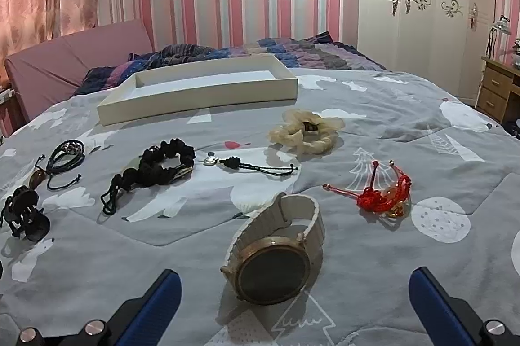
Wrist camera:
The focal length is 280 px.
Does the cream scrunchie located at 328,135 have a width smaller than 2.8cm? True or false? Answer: False
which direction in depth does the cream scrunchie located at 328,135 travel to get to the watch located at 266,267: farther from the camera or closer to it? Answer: Closer
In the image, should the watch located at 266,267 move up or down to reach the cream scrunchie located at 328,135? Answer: Up
